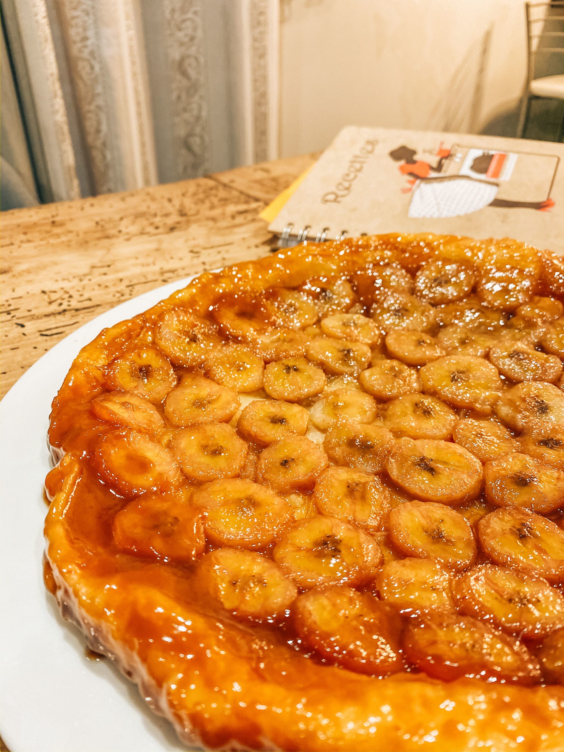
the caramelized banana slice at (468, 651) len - 37 millimeters
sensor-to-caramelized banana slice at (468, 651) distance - 234 millimeters
